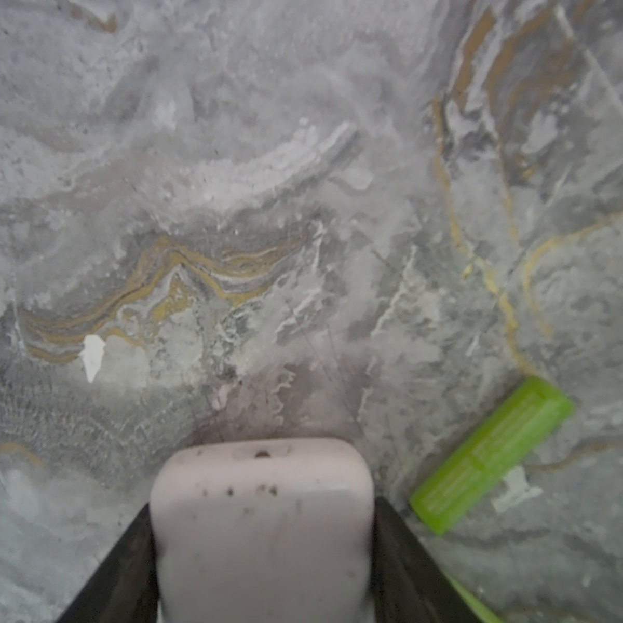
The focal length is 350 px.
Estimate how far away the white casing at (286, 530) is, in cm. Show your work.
Physical size ≈ 5.0 cm
Edges: (153, 530), (371, 530)
Apparent size = 371 - 153 = 218 px
Distance from the camera = focal length · physical size / apparent size = 350 · 5.0 / 218 = 8.0 cm
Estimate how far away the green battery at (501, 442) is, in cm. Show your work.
Physical size ≈ 4.3 cm
Edges: (423, 521), (556, 388)
Apparent size = √((556 - 423)² + (521 - 388)²) = 188 px
Distance from the camera = focal length · physical size / apparent size = 350 · 4.3 / 188 = 8.0 cm
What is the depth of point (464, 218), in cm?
8.3
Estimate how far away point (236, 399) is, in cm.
9.6
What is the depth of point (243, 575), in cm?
7.9
